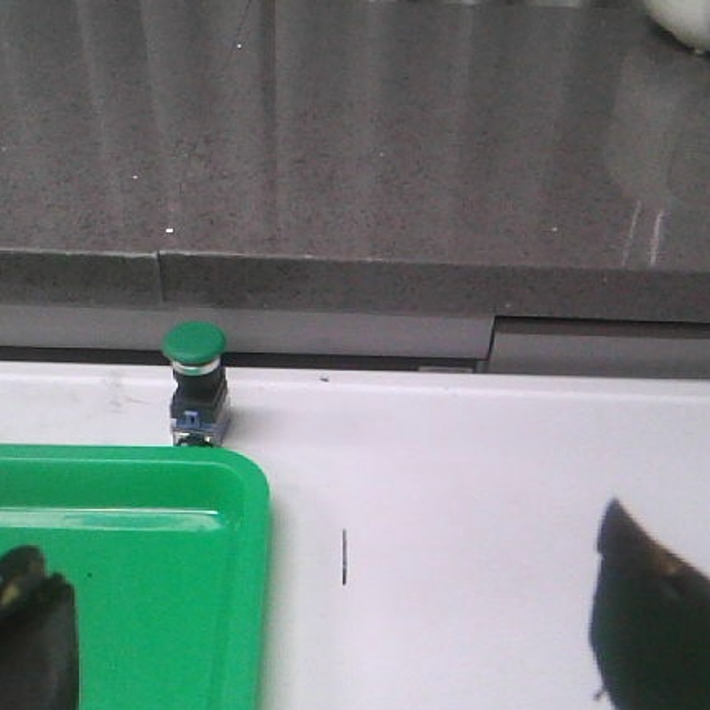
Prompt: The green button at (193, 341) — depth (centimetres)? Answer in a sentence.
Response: The green button at (193, 341) has a depth from the camera of 48.1 centimetres.

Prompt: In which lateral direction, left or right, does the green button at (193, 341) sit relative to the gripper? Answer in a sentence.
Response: From the hand's current position, the green button at (193, 341) is to the left.

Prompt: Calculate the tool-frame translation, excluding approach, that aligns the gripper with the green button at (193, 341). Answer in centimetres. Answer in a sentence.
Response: The sideways and vertical offset from the gripper's axis to the green button at (193, 341) is 7.5 centimetres left and 7.9 centimetres down.

